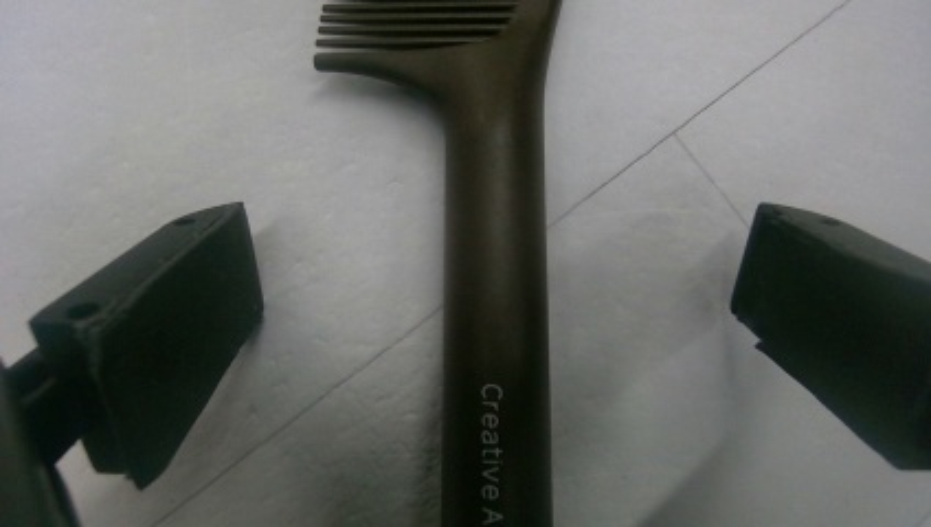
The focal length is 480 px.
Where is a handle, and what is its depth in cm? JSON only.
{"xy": [495, 356], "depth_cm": 7.0}
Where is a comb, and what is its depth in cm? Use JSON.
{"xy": [460, 49], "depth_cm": 9.1}
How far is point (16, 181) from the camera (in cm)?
9.3
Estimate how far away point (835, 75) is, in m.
0.11
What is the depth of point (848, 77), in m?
0.11
